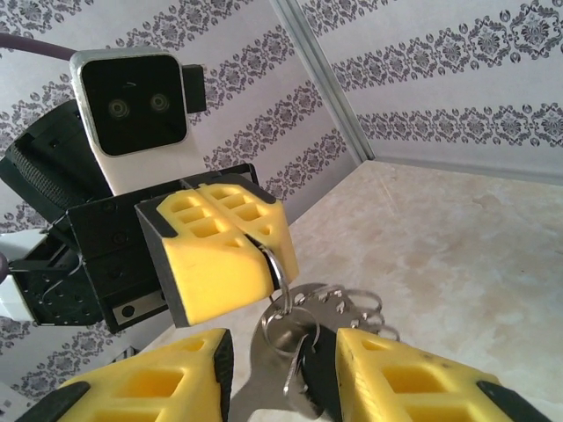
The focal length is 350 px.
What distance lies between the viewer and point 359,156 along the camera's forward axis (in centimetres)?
89.6

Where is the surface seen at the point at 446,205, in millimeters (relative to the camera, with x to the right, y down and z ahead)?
(274, -16, 574)

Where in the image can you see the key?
(313, 374)

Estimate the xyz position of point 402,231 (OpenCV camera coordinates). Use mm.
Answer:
(203, 29, 581)

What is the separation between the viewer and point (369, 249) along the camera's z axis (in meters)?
0.593

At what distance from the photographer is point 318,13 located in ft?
2.311

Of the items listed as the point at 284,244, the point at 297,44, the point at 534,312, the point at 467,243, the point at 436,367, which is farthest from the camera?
the point at 297,44

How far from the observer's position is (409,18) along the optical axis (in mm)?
544

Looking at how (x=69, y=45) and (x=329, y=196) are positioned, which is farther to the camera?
(x=329, y=196)

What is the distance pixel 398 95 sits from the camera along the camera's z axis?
67.7 cm

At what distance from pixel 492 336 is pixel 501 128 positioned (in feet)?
1.111

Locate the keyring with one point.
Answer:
(278, 266)

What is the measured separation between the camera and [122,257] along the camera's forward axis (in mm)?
161

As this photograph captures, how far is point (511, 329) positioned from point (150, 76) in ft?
1.352

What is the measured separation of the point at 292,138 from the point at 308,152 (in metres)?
0.055

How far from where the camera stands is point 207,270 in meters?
0.116

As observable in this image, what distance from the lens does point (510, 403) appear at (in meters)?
0.058

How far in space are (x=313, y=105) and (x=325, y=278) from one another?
43.9 centimetres

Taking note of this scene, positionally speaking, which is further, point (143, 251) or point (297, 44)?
point (297, 44)
